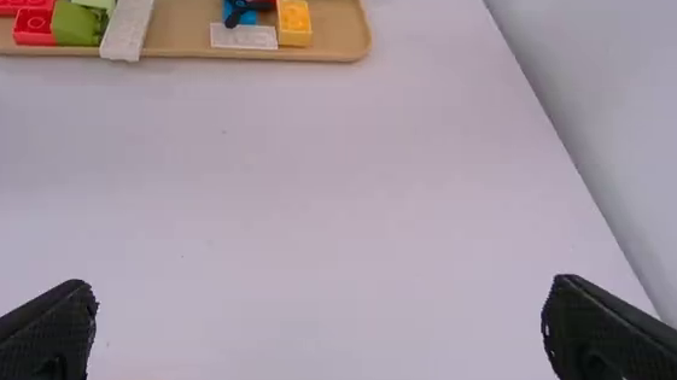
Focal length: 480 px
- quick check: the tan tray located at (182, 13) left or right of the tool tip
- Left.
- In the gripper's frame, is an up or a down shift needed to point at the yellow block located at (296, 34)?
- Down.
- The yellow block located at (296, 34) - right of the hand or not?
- No.
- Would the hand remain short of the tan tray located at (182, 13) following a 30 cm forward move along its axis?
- Yes.
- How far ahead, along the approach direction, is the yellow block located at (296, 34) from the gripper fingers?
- 39.2 cm.
